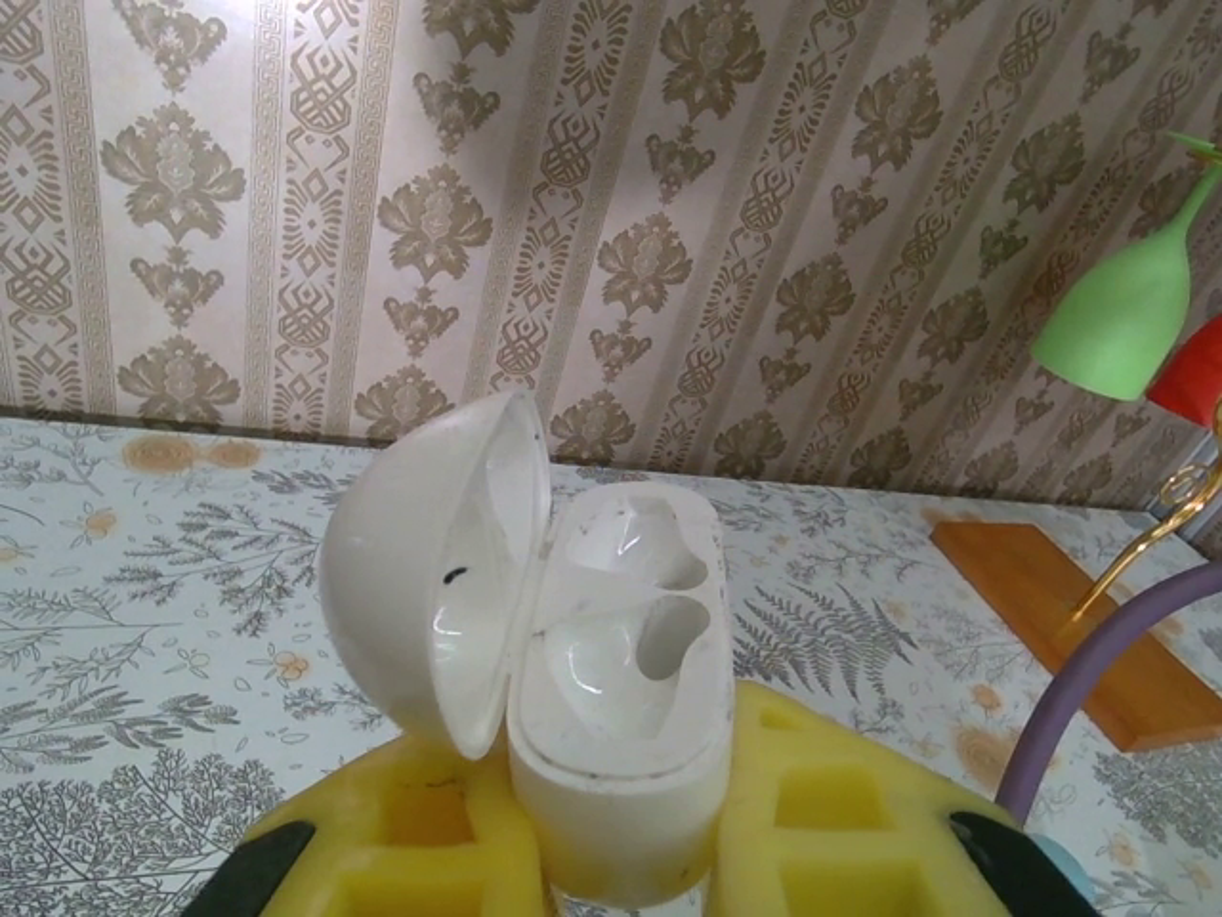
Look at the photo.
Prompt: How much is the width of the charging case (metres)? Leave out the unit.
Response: 0.043

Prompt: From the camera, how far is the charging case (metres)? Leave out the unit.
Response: 0.071

